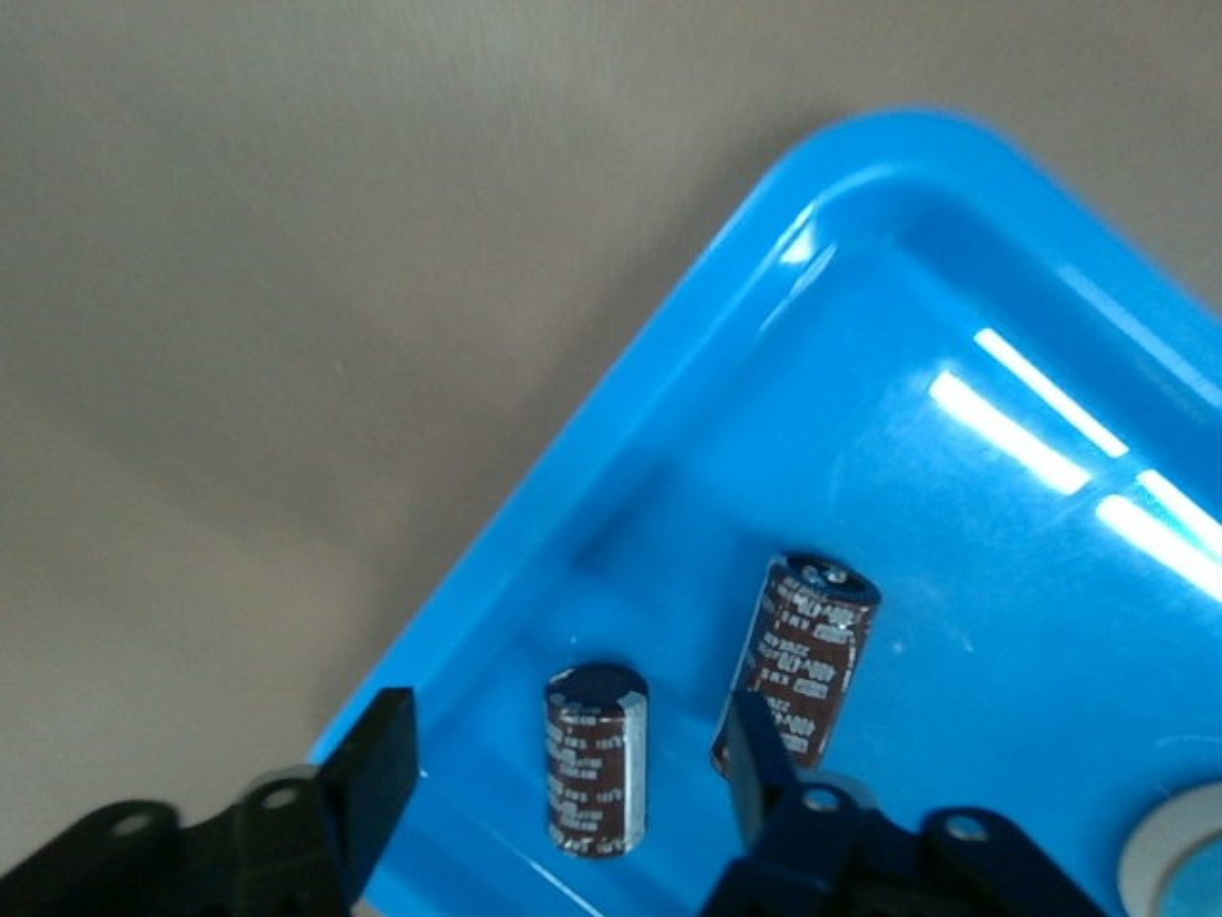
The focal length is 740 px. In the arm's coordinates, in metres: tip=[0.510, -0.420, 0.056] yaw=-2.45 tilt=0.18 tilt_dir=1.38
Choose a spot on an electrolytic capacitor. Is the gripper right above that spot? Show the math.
Electrolytic capacitor: at (596, 705)
Where the gripper would land: (609, 636)
Offset right in the image ≈ 0.000 m
Offset up in the image ≈ -0.011 m
Image right, in the arm's axes = (cos(yaw), sin(yaw)) = (cos(-2.45), sin(-2.45)) = (-0.770, -0.638)
Image up, in the arm's axes = (-sin(yaw), cos(yaw)) = (0.638, -0.770)
Move = offset right · image right + offset up · image up = 0.000 · (-0.770, -0.638) + (-0.011) · (0.638, -0.770) = (-0.007, 0.008) m
New position = tip + move = (0.510, -0.420) + (-0.007, 0.008) = (0.503, -0.412) m
Distance to move = √((-0.007)² + 0.008²) = 0.011 m
Lined up (within 0.02 m)? 0.011 < 0.02, so yes
